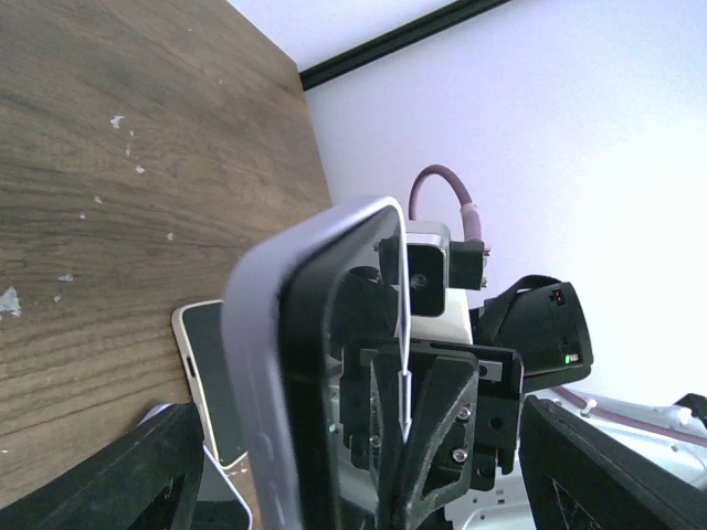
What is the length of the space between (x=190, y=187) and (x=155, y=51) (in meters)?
0.156

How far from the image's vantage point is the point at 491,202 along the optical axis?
0.806m

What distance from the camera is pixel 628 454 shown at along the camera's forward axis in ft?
0.218

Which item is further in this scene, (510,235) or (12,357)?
(510,235)

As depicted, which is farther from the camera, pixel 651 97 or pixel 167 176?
pixel 651 97

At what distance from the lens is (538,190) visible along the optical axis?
779mm

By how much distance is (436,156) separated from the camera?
0.840 m

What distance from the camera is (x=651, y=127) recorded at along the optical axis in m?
0.720

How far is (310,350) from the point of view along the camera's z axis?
2.61 inches

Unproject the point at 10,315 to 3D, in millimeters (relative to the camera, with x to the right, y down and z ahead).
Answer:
(-215, 29, 265)

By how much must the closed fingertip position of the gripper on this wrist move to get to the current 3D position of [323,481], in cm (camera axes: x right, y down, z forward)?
(-0.6, 0.1, -2.4)

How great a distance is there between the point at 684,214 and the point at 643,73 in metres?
0.249

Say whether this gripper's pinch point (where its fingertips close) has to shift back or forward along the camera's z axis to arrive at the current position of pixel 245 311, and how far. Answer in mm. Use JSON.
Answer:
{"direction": "back", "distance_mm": 26}

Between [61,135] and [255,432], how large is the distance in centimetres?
36.2

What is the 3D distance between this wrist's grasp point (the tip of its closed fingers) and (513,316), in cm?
20.7

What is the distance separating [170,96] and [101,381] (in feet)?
1.035

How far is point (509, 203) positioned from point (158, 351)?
2.134 feet

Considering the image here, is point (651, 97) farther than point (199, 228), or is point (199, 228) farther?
point (651, 97)

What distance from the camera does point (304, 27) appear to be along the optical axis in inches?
30.64

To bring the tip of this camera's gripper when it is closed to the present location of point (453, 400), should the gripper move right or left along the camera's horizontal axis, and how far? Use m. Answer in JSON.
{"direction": "right", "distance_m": 0.039}

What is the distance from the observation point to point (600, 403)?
35.7cm

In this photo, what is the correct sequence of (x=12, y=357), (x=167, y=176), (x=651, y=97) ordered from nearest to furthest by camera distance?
1. (x=12, y=357)
2. (x=167, y=176)
3. (x=651, y=97)

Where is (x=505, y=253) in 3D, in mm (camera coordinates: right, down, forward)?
(272, -28, 797)

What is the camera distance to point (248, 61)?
2.218 feet

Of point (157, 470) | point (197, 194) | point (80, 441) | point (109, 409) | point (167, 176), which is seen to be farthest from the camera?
point (197, 194)

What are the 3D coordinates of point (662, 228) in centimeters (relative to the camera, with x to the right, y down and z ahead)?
(50.7, -6.8, 71.4)

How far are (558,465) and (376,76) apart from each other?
91.5 cm
